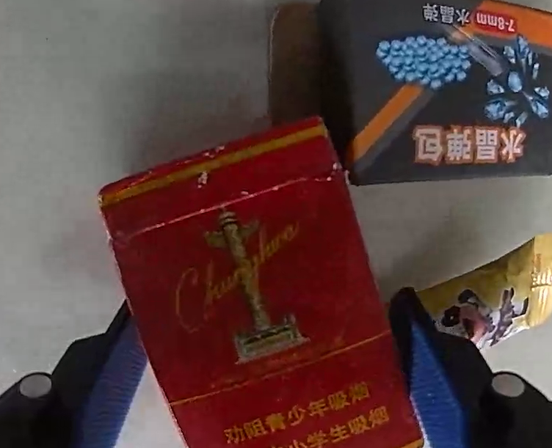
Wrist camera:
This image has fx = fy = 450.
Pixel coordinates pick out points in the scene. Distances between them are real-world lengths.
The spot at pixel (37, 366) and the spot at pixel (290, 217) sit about 97 mm from each other.
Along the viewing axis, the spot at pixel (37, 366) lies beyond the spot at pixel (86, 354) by 38 mm.
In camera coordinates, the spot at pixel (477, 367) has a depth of 83 mm.
